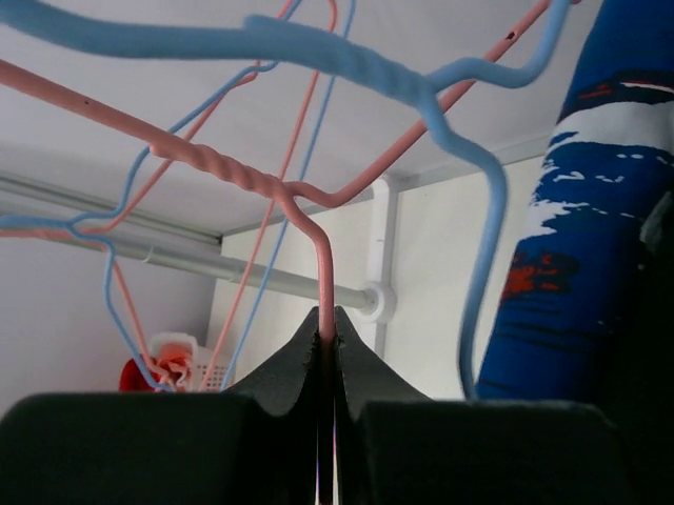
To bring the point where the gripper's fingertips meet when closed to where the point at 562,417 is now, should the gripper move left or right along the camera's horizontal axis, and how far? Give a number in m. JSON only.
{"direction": "right", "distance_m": 0.022}

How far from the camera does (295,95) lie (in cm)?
44.3

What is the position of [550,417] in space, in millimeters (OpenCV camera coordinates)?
(17, 13, 33)

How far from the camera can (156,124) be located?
1.740 ft

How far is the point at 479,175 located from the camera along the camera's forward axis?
0.51m

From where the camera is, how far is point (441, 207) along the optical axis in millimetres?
541

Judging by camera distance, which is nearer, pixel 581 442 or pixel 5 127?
pixel 581 442

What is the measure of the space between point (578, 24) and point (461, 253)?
258 mm

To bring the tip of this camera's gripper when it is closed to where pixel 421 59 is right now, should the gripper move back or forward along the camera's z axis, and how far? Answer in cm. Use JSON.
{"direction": "forward", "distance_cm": 22.5}

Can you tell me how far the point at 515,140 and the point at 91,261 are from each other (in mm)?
829

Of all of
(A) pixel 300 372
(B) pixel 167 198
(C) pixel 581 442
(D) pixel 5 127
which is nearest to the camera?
(C) pixel 581 442

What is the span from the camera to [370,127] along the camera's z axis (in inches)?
19.37

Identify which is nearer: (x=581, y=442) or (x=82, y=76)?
(x=581, y=442)

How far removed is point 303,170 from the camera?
1.983ft

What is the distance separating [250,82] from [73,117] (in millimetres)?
272

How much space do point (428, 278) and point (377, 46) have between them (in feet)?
0.93

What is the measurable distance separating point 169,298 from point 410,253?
645mm

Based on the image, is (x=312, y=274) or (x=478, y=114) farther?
(x=312, y=274)

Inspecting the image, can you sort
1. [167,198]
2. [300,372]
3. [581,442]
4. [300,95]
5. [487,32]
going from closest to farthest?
1. [581,442]
2. [300,372]
3. [487,32]
4. [300,95]
5. [167,198]

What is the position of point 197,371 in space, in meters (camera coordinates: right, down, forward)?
(-0.240, 0.199, 0.706)

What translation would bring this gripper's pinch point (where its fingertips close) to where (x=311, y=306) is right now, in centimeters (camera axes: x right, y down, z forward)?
(-3.9, 6.4, 54.1)

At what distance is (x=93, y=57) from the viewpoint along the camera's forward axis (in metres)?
0.41

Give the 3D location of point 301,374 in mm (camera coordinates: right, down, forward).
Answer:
(-7, 25, 86)

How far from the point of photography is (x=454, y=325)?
0.49 meters

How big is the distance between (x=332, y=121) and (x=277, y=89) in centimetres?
7.9

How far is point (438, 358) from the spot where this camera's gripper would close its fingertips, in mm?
381

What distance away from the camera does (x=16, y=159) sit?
683mm
